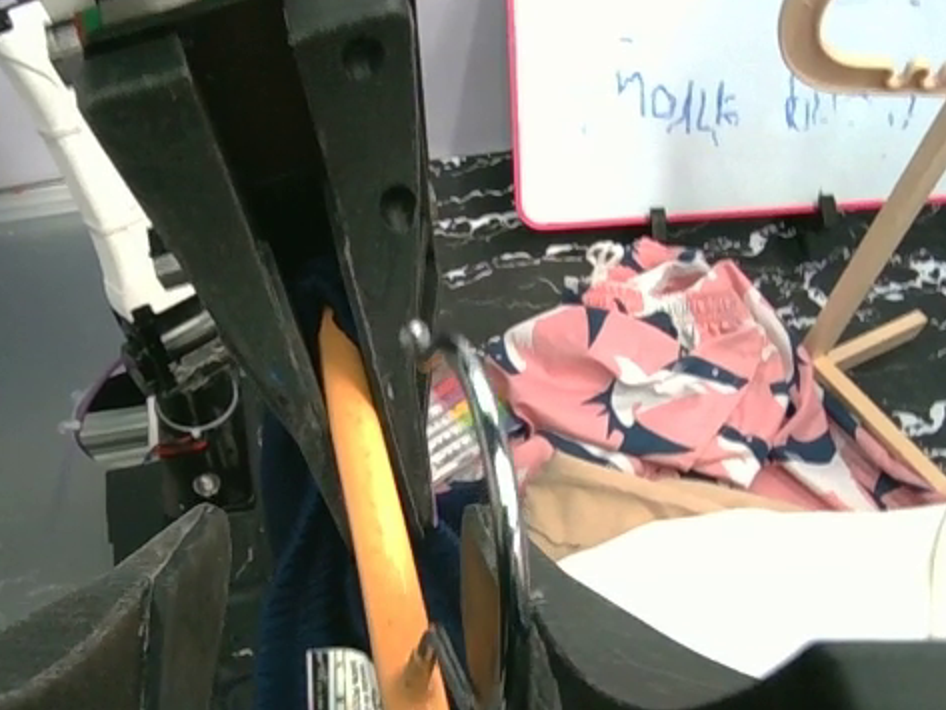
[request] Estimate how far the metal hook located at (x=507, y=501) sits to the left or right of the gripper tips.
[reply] 1.0 in to the right
